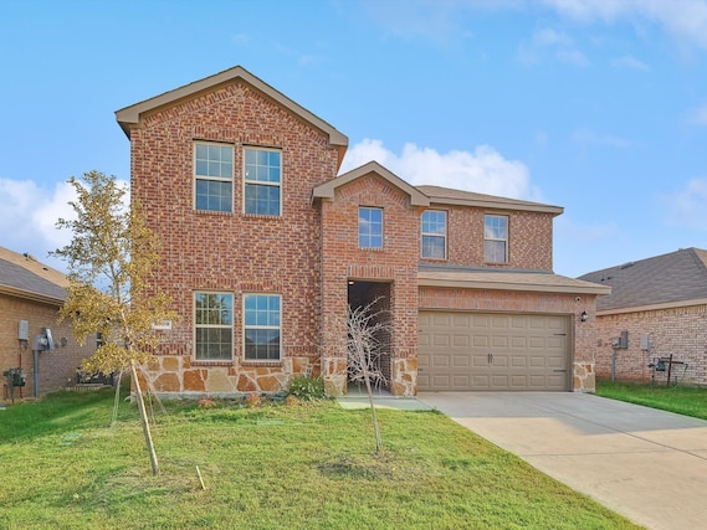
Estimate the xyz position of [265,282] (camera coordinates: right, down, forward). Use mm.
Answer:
(-2117, 418, 11522)

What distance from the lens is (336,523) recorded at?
457 centimetres

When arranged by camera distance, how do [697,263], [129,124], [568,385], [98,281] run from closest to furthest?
[98,281], [129,124], [568,385], [697,263]

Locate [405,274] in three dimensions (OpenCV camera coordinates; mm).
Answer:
(1301, 246, 11752)

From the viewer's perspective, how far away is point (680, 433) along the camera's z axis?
855 cm

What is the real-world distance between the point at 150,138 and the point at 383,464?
9125 mm

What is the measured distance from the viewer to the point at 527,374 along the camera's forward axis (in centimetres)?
1329

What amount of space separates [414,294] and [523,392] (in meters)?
4.45

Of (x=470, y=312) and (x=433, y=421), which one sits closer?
(x=433, y=421)

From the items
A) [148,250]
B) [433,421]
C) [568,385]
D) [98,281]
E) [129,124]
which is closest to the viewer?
[98,281]

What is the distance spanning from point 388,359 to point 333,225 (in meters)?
3.74

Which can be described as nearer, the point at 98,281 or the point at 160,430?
the point at 98,281

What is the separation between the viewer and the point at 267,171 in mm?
11827

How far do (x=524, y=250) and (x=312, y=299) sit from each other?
7968 millimetres

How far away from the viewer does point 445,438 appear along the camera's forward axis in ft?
24.9

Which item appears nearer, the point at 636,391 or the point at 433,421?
the point at 433,421

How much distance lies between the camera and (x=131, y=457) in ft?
21.8

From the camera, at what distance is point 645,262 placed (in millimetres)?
20965

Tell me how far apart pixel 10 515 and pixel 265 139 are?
9.00 m

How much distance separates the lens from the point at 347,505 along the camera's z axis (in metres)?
4.96

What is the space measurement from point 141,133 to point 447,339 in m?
9.24

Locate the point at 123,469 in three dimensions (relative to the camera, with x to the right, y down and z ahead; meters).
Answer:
(-2.90, 2.59, 6.10)

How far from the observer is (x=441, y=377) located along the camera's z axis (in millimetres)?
12826
